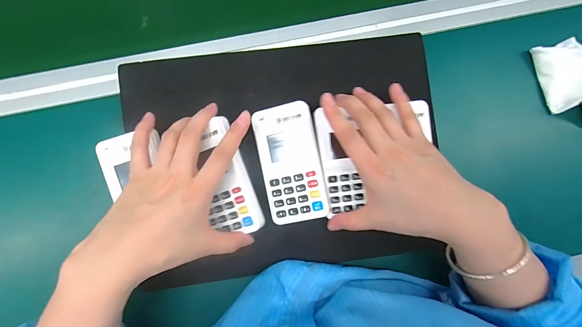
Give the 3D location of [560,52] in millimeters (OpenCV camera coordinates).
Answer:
(314, -130, 354)

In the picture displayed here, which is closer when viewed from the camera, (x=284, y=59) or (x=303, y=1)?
(x=284, y=59)

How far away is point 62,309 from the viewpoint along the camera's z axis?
0.227 m

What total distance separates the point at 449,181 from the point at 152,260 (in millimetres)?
259

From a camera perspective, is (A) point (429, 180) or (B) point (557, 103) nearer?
(A) point (429, 180)

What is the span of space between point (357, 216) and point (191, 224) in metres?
0.157

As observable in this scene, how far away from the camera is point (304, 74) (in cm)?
58.7

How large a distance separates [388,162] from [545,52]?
10.04 inches

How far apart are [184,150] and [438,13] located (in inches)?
12.97

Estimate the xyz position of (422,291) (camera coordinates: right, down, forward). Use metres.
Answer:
(0.148, 0.144, 0.341)

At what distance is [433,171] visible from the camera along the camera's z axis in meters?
0.271

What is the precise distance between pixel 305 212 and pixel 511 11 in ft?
1.136

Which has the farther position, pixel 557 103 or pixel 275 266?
pixel 557 103

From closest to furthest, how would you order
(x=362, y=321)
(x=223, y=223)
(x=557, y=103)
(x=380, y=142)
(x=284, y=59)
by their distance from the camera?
(x=362, y=321) → (x=380, y=142) → (x=223, y=223) → (x=557, y=103) → (x=284, y=59)

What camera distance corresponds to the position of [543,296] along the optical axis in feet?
0.870

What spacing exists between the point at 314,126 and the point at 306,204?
83 mm

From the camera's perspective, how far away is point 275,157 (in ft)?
1.057

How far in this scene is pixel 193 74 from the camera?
1.821 feet

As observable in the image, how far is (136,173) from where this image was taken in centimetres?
27.7

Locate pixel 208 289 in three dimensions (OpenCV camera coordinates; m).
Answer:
(-0.094, 0.144, 0.344)

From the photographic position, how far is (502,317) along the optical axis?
10.44 inches

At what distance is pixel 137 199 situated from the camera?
0.255 metres

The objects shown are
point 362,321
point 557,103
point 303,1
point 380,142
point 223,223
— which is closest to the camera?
point 362,321
